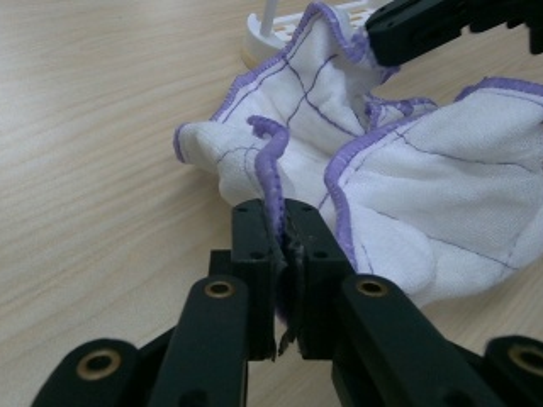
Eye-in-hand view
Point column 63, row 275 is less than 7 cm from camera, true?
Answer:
no
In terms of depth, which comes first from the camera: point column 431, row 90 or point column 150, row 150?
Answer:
Point column 150, row 150.
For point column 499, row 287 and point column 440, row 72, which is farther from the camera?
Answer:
I think point column 440, row 72.
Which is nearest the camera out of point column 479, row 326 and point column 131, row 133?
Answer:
Point column 479, row 326 is closer.
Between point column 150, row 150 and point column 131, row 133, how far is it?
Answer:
That's roughly 1.7 cm.
